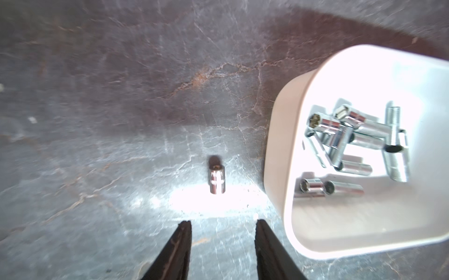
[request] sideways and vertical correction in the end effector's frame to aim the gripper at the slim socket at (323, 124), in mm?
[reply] It's 111 millimeters to the right and 23 millimeters up in the gripper's frame.
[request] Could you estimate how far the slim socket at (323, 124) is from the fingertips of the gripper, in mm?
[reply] That's about 151 millimeters.
